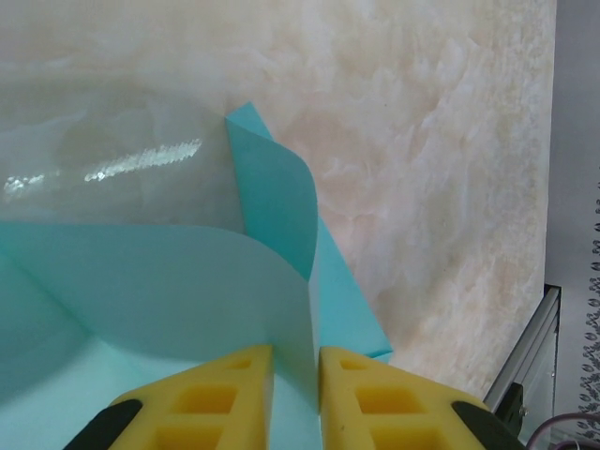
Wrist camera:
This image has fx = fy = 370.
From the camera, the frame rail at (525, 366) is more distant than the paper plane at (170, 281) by 14.3 inches.
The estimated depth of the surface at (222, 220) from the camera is 5.0 inches.
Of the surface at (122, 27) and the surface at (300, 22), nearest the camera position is the surface at (122, 27).
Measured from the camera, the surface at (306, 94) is 5.8 inches away.
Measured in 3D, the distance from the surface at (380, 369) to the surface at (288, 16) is 4.9 inches.
